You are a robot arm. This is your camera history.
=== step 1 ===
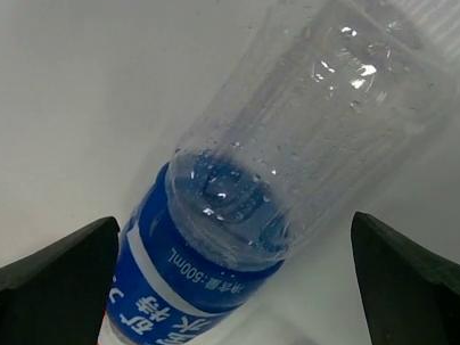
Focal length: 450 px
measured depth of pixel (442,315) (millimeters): 78
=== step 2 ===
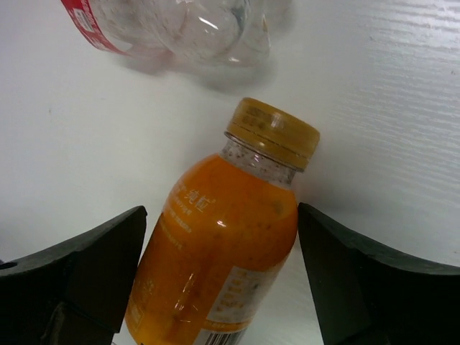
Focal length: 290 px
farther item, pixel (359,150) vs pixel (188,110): pixel (188,110)
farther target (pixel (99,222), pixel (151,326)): pixel (99,222)
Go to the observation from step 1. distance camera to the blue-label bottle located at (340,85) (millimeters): 185
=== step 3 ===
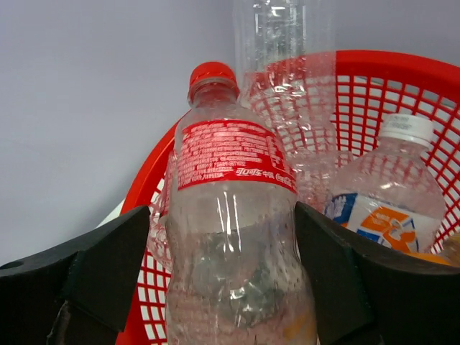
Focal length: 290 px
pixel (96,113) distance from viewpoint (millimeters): 425
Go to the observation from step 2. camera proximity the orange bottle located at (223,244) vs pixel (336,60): orange bottle located at (223,244)
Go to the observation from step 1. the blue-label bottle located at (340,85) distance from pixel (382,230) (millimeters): 81
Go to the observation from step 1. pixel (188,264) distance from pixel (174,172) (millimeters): 37
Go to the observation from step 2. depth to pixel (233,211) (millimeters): 102
